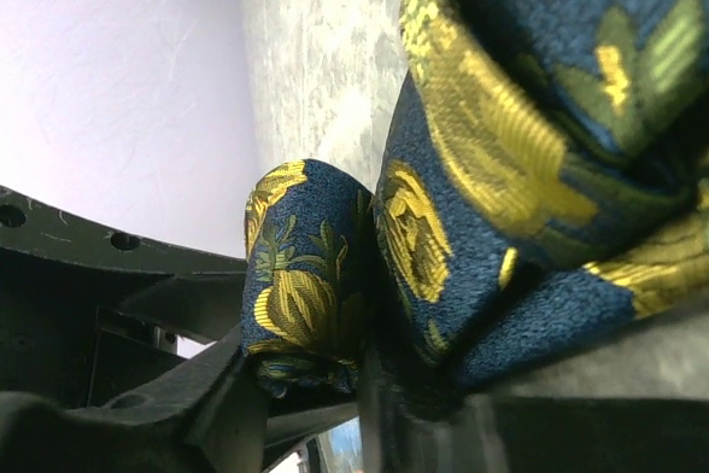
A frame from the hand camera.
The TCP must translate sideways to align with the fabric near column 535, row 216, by 2.9 centimetres to the right.
